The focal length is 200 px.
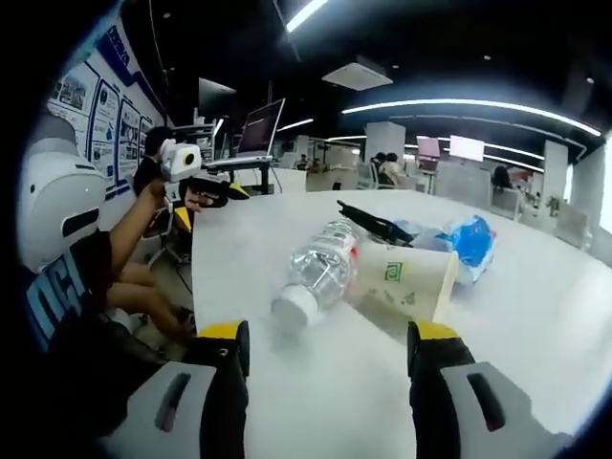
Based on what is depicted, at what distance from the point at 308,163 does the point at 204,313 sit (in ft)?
17.312

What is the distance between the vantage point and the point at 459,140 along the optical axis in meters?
2.539

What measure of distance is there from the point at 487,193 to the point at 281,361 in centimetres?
160.7

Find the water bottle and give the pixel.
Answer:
(317, 273)

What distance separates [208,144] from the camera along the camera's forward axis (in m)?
3.823

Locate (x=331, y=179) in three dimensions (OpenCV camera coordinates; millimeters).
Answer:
(109, -1282, 4801)

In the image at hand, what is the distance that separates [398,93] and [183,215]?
4624 mm

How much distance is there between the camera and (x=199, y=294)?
0.186 m

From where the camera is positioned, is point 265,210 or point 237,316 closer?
point 237,316

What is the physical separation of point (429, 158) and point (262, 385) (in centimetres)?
392.7

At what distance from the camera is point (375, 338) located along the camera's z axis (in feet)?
0.501

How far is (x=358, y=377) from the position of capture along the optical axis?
0.381 ft

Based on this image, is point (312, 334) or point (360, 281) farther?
point (360, 281)

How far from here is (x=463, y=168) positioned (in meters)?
1.226

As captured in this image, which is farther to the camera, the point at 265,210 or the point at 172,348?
the point at 172,348

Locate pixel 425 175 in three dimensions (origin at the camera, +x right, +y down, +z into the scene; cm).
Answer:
(183.0, -106.0, 337.5)

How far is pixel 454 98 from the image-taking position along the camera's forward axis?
2858 mm

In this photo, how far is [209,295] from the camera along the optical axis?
7.32 inches

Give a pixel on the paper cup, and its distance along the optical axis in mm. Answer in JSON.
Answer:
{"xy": [405, 283], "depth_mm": 153}
